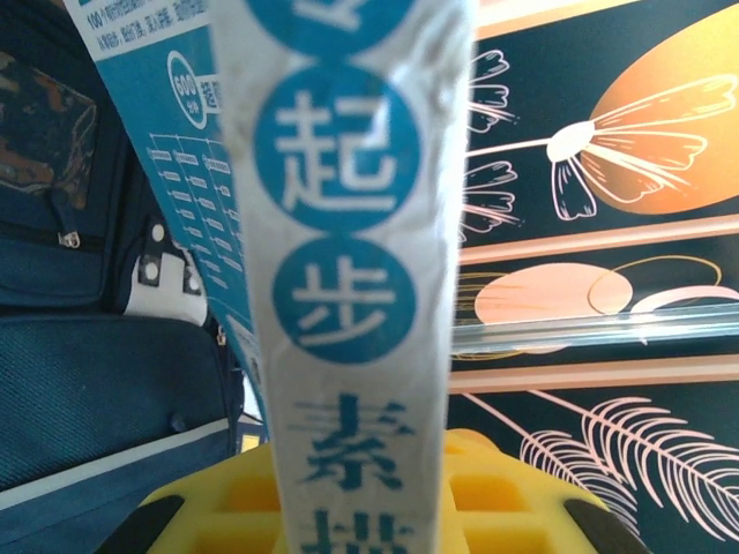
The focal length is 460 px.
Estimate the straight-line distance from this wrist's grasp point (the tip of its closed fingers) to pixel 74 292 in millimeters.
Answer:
292

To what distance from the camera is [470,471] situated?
2.82 inches

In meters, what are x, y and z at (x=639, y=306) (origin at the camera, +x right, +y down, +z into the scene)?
(0.462, 0.045, 0.771)

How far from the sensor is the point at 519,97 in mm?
437

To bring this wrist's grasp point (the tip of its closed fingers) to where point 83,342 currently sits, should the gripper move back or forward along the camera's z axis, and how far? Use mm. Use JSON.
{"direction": "forward", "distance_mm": 210}

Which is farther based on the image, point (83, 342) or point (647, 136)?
point (647, 136)

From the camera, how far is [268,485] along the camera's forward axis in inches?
2.80

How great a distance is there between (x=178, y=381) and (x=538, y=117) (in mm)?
420

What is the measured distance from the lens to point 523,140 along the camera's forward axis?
481 millimetres

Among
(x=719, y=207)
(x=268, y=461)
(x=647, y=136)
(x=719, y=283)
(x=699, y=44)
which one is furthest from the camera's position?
(x=719, y=283)

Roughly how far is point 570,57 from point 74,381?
0.464 meters

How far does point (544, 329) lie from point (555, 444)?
20.1 centimetres

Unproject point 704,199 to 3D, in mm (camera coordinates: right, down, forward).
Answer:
(403, -96, 540)

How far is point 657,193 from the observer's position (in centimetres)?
53.5

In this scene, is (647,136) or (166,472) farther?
(647,136)

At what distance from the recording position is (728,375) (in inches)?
28.56

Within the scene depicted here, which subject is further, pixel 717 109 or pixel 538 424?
pixel 538 424

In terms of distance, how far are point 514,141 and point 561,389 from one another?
49.8 cm

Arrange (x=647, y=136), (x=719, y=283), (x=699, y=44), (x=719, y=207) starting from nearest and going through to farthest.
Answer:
(x=699, y=44)
(x=647, y=136)
(x=719, y=207)
(x=719, y=283)

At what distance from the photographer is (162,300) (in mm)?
391

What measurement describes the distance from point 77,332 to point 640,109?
517 mm

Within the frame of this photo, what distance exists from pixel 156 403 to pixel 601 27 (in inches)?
18.59

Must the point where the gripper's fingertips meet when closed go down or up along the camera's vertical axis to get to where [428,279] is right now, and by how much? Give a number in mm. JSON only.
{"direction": "up", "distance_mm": 34}

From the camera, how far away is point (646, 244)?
0.622m

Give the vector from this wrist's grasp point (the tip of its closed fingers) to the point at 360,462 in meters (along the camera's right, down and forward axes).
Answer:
(-0.002, -0.012, -0.038)

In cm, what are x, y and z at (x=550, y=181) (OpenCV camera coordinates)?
(21.3, -11.4, 53.0)

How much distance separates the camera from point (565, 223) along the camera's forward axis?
59.3cm
